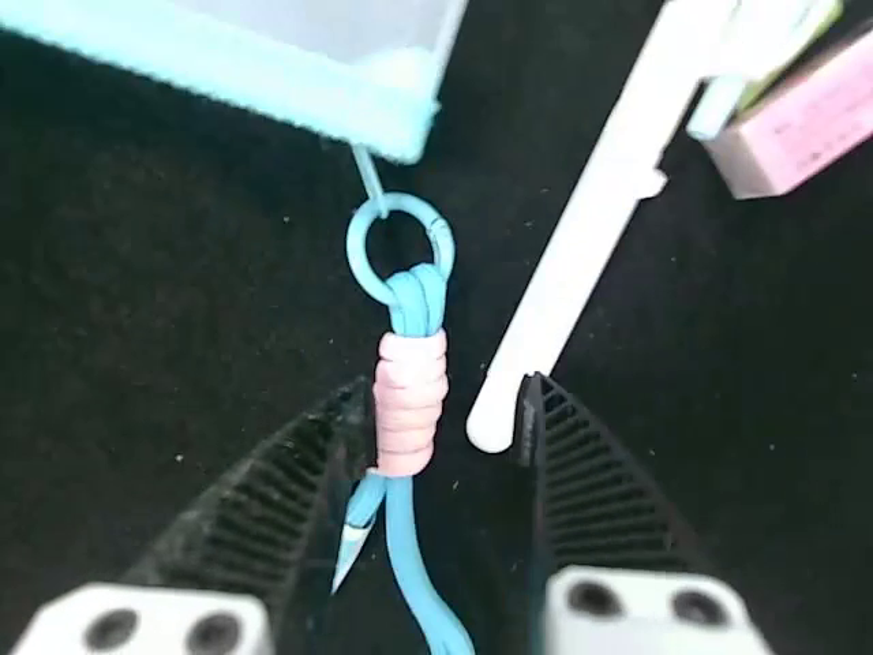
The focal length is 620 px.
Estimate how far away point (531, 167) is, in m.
0.133
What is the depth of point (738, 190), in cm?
13.2
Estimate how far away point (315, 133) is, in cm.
12.9
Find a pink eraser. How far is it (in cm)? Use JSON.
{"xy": [816, 116], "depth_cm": 11.6}
